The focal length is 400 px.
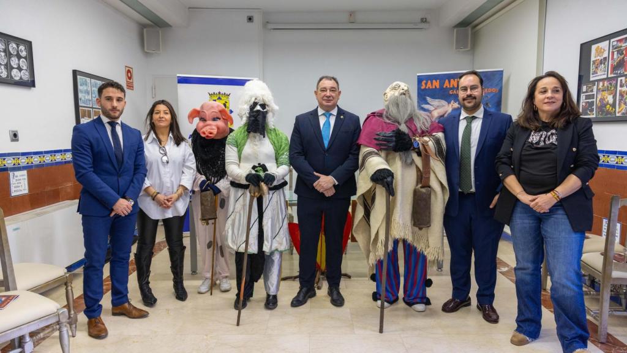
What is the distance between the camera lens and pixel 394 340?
248 cm

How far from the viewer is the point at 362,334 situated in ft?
8.37

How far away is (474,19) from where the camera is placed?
5477mm

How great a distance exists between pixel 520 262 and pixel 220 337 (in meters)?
1.90

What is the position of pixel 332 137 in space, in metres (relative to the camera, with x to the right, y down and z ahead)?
(0.13, -0.27, 2.81)

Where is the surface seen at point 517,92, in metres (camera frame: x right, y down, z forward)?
(2.42, -1.00, 4.75)

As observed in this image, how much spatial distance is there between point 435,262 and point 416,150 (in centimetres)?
79

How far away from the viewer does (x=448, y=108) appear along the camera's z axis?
512 centimetres

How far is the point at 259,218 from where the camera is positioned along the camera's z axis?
282 centimetres

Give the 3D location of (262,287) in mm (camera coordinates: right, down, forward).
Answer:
(-431, 933, 3375)

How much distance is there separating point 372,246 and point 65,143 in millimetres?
3128

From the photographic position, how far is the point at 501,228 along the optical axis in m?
2.66

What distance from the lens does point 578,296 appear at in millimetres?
2156

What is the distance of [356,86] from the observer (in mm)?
5844

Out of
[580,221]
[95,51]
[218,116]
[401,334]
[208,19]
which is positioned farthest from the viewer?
[208,19]

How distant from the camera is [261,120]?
276cm

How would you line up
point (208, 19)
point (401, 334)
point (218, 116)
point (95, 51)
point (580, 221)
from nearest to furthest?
point (580, 221) → point (401, 334) → point (218, 116) → point (95, 51) → point (208, 19)

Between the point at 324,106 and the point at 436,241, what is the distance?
3.96 feet

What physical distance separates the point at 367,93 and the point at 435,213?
11.6ft

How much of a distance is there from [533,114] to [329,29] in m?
3.96

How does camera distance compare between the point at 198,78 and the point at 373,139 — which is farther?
the point at 198,78

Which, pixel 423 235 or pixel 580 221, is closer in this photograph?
pixel 580 221

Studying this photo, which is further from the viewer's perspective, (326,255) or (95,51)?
(95,51)
